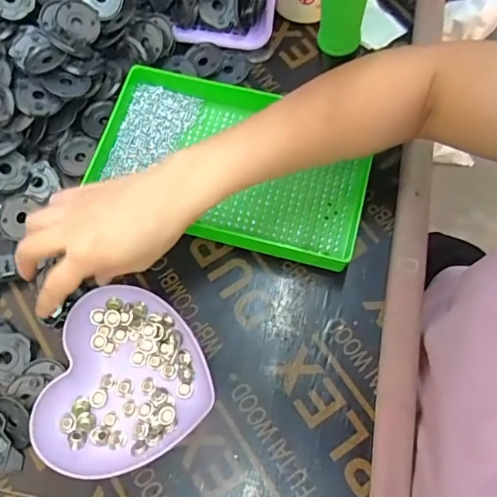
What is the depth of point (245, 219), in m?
0.46
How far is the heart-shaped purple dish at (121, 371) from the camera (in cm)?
41.6
